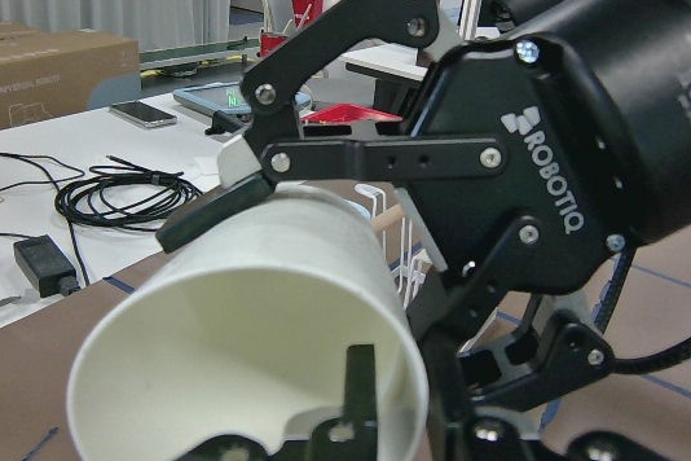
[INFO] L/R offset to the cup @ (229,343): 5.4 cm to the left.
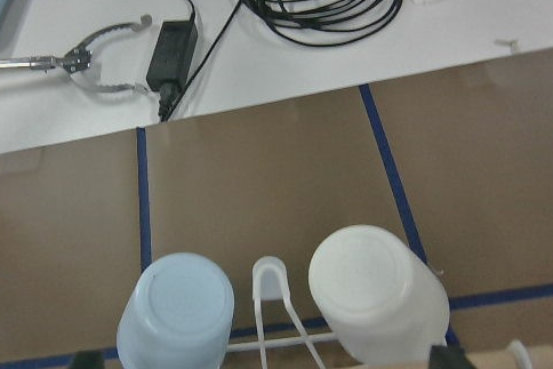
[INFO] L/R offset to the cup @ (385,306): 8.8 cm to the right.
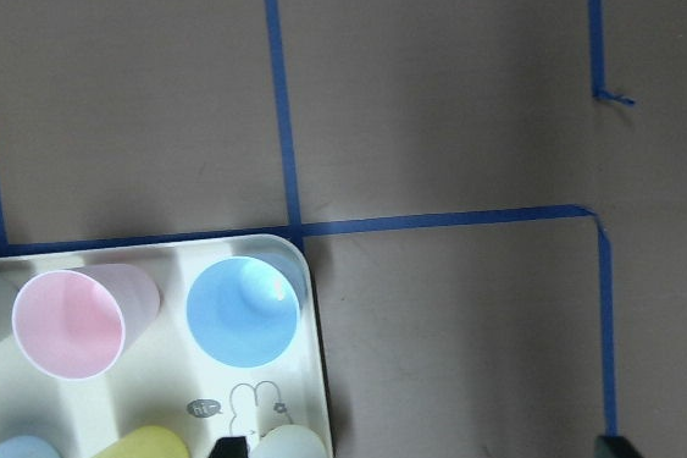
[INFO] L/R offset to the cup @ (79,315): 24.6 cm to the left.
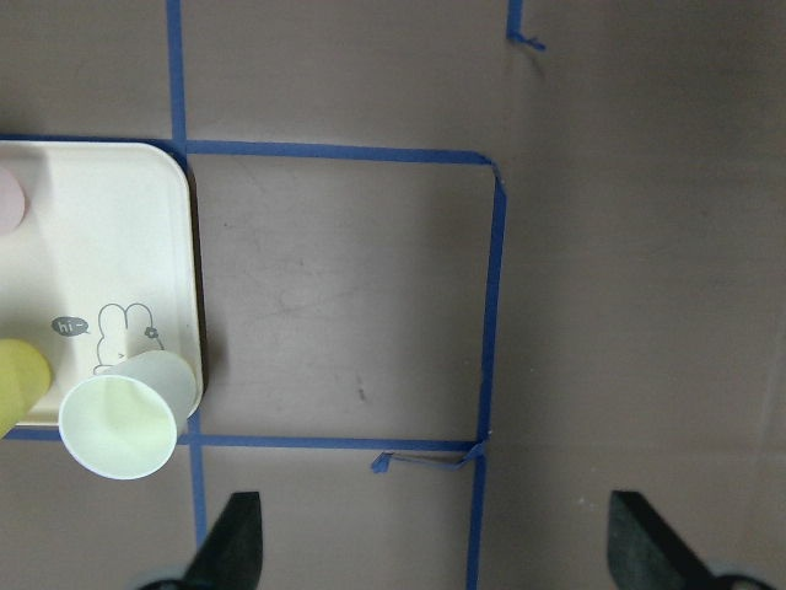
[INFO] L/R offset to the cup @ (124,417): 22.5 cm to the left.
